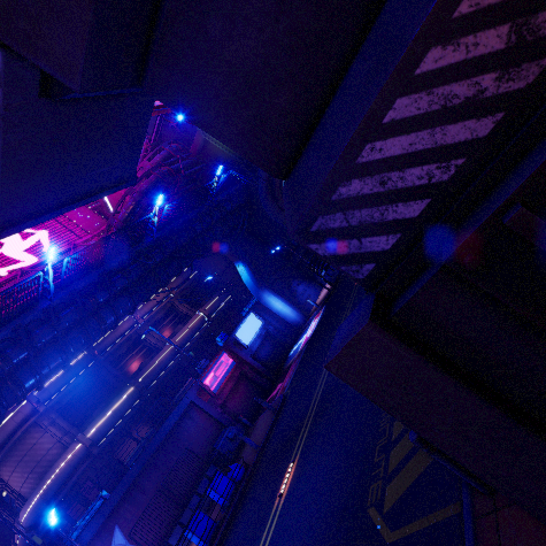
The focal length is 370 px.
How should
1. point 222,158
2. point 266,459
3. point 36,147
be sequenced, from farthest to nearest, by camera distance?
1. point 222,158
2. point 266,459
3. point 36,147

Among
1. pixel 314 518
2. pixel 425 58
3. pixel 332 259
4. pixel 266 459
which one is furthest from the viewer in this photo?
pixel 266 459

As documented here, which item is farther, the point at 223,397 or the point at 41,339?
the point at 223,397

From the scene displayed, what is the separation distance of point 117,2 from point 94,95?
8.35 feet

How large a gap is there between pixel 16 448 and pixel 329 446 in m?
23.9

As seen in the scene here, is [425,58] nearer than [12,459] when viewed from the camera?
Yes

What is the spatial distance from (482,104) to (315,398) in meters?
14.2

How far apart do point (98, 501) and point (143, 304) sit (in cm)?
1771

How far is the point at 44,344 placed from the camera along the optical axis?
17723 mm

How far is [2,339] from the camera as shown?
16.2 meters

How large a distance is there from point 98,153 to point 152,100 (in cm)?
144

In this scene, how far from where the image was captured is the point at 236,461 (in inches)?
855

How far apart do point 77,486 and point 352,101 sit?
30.3m

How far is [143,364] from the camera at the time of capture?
104ft

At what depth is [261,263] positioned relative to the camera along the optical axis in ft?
117

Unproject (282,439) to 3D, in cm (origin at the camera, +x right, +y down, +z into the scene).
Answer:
(38, 697, 1609)

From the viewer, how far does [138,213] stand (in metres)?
29.9

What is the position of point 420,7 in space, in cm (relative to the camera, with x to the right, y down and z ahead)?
(100, -182, 239)

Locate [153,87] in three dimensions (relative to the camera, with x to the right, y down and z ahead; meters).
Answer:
(-1.27, -1.97, 3.75)

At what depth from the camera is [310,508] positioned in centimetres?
944

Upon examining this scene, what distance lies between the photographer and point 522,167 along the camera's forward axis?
2370mm

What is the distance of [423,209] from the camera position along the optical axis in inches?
117

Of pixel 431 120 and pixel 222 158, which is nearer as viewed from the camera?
pixel 431 120
